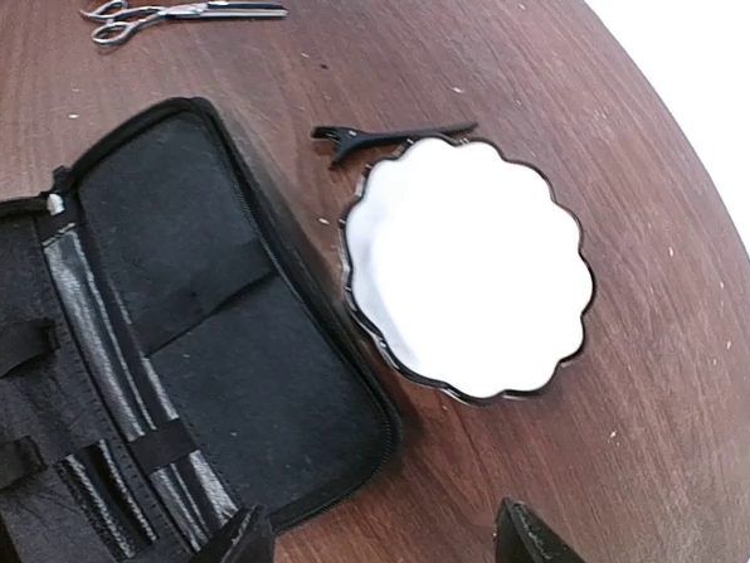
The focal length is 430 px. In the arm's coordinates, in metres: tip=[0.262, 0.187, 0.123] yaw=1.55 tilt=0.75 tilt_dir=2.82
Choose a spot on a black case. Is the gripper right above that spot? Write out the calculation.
Black case: pixel (171, 381)
Going straight down, the gripper lands at: (326, 480)
Error right in the image ~ -0.074 m
Error up in the image ~ 0.043 m
Image right, in the arm's axes = (cos(yaw), sin(yaw)) = (cos(1.55), sin(1.55)) = (0.021, 1.000)
Image up, in the arm's axes = (-sin(yaw), cos(yaw)) = (-1.000, 0.021)
Move = error right * image right + error up * image up = -0.074 * (0.021, 1.000) + 0.043 * (-1.000, 0.021) = (-0.045, -0.073) m
New position = tip + move = (0.262, 0.187) + (-0.045, -0.073) = (0.217, 0.114) m
Distance to move = sqrt((-0.045)**2 + (-0.073)**2) = 0.086 m
Lined up (within 0.02 m)? 0.086 >= 0.02, so no
